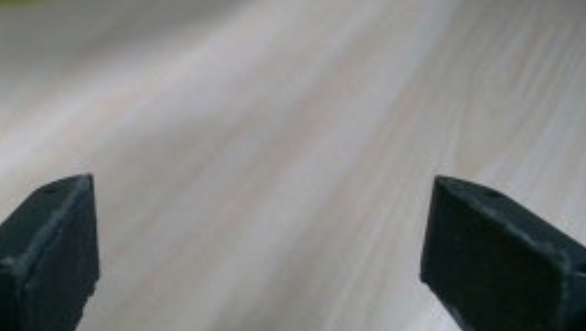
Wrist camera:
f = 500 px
> depth of point [189, 304]
A: 0.052 m B: 0.152 m C: 0.089 m
B
> How far into the scene is point [203, 37], counting from the camera?
A: 0.099 m B: 0.216 m
B
> distance from camera to point [474, 205]?
A: 0.091 m B: 0.168 m
A
> Looking at this photo, what's the depth of point [194, 157]?
A: 0.182 m B: 0.108 m
A
